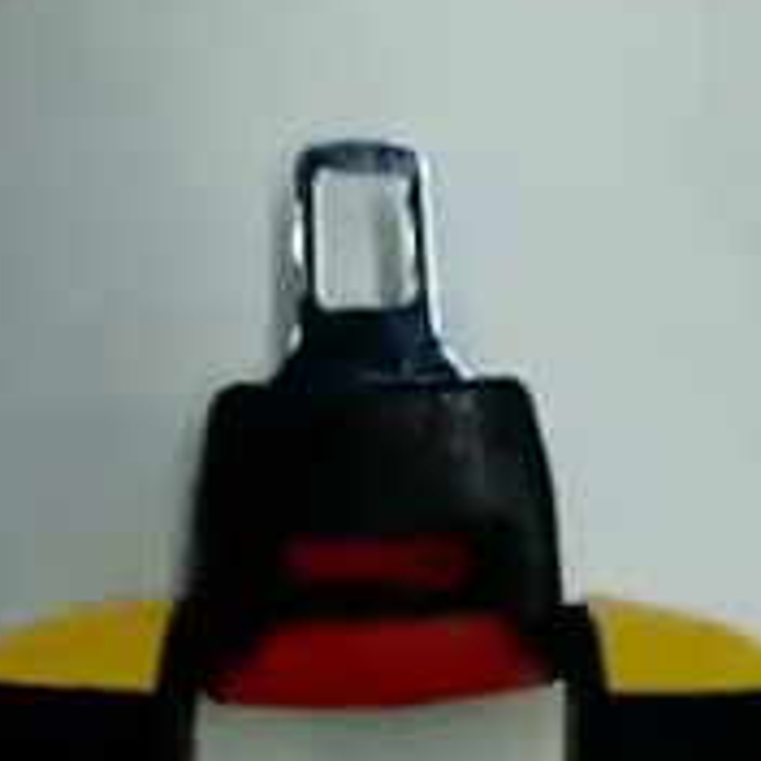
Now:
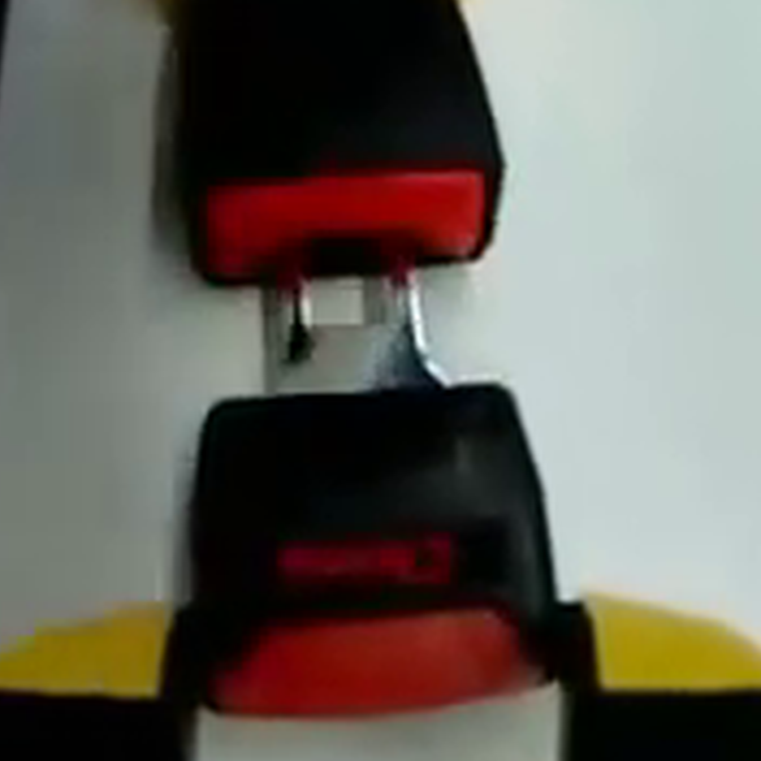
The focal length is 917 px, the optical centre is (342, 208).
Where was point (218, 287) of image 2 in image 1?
out of view
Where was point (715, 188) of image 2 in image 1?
out of view
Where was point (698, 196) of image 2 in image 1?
out of view
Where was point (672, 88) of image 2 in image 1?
out of view
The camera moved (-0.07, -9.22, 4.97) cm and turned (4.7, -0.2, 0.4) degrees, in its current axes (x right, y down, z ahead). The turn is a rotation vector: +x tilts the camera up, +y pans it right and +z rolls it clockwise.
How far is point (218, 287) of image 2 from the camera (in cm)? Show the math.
Match in image 1: out of view, so can't triangulate
Estimated depth: about 15.8 cm
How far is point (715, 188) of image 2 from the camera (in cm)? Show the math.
Match in image 1: out of view, so can't triangulate
Estimated depth: about 17.3 cm
